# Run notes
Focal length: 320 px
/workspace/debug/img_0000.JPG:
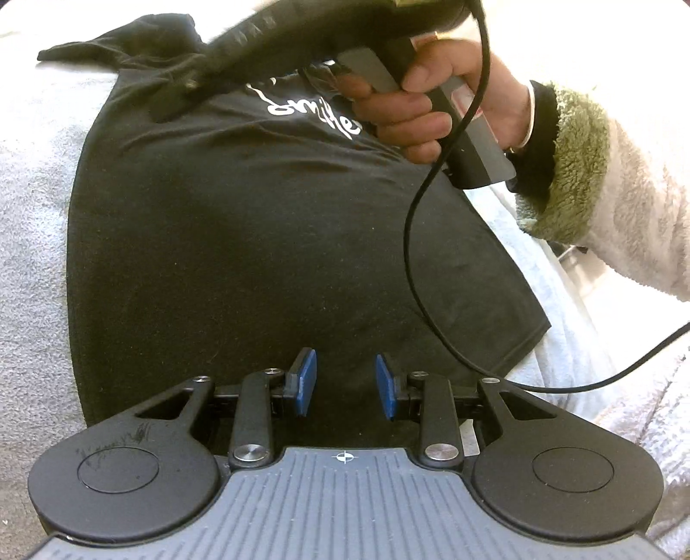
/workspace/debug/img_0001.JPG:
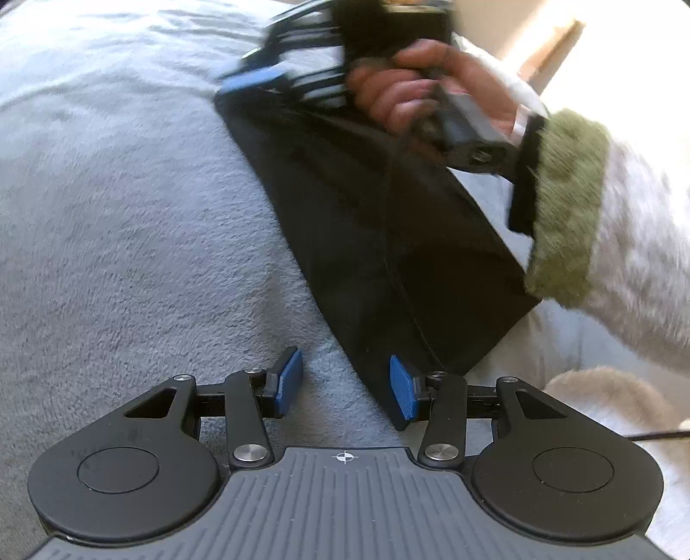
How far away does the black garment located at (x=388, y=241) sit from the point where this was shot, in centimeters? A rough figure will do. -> 21
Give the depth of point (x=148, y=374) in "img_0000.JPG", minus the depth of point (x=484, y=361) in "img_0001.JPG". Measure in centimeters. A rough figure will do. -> -10
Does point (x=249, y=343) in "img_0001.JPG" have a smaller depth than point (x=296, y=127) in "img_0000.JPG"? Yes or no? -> yes
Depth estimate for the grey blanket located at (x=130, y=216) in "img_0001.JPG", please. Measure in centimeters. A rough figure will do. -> 14
